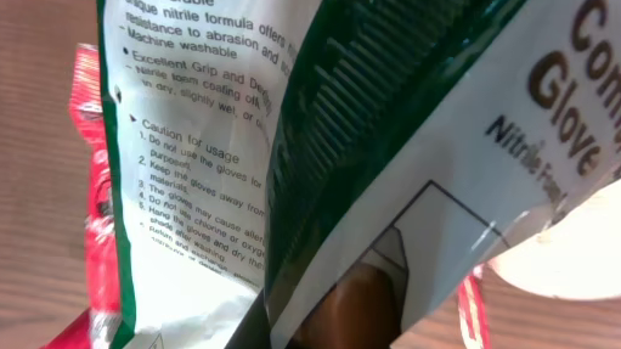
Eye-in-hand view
Q: How far is the spot at column 79, row 48 from me, looking through this camera (centimeters)? Digits only.
A: 18.9
Q: From where this photo was taken, how far away is the spot at column 9, row 302 (centimeters)? Digits only.
A: 22.1
Q: So which is further, the spot at column 13, row 203 or the spot at column 520, row 345?
A: spot at column 520, row 345
Q: What distance is the spot at column 557, row 303 from the camera at (centimeters)? Digits only.
A: 24.3
Q: From this vantage point, how far off is the spot at column 41, row 202 (centimeters)? Digits only.
A: 20.8
Q: What's the camera's distance to the spot at column 56, row 124 (centimeters)? Digits only.
A: 19.9
